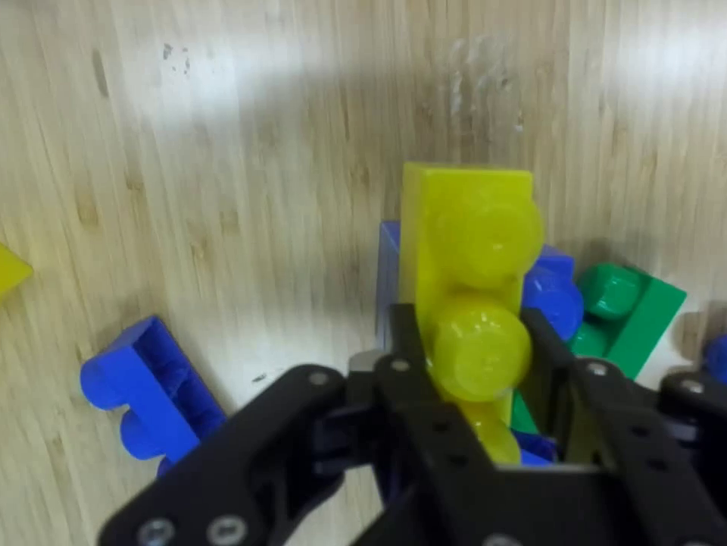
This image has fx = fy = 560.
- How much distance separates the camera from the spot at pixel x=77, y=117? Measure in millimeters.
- Roughly 240 mm
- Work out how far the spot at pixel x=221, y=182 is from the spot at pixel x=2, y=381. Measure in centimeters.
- Roughly 14.4 cm
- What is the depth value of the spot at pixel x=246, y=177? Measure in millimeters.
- Roughly 254 mm
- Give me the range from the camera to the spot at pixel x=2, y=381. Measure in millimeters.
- Roughly 270 mm
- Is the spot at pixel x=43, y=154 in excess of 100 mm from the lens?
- Yes
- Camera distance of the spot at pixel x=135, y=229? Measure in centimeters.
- Roughly 25.5 cm
